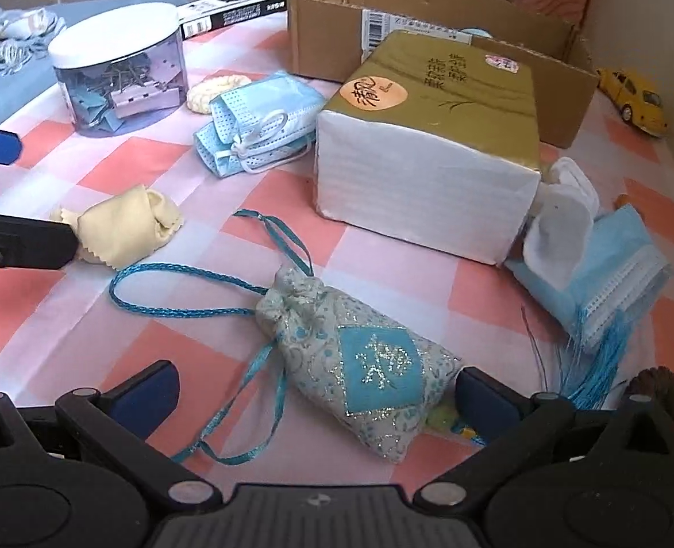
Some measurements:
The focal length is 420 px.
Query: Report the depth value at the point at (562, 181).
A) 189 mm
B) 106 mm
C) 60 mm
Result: A) 189 mm
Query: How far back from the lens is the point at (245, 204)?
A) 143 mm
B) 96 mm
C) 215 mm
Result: C) 215 mm
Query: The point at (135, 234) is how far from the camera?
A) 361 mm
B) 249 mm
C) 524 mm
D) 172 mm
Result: D) 172 mm
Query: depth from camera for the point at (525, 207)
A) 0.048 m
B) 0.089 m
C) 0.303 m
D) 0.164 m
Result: D) 0.164 m
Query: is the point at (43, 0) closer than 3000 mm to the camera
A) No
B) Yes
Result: B) Yes
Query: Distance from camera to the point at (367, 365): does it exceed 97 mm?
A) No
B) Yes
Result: B) Yes
